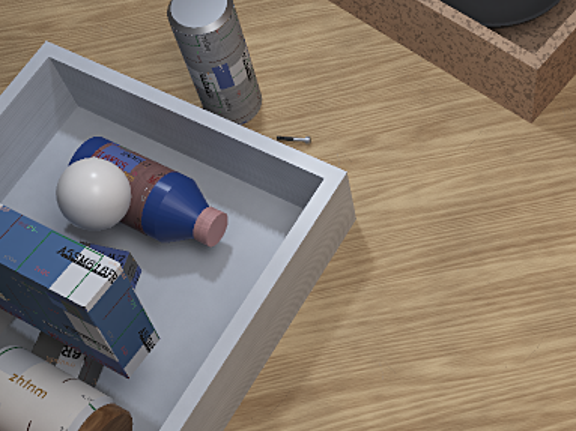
The distance between the camera and the box at column 33, row 274 comes out to 66 cm.
A string stretched from point column 451, row 238 to the box at column 33, row 274 would measure 33 cm.
Measured in 3D, the distance from point column 432, row 189 to point column 260, row 350 is 20 cm.
The estimated depth of the ball at column 93, row 194 from the camera is 75 cm.
Point column 242, row 289 sits 80 cm from the camera.
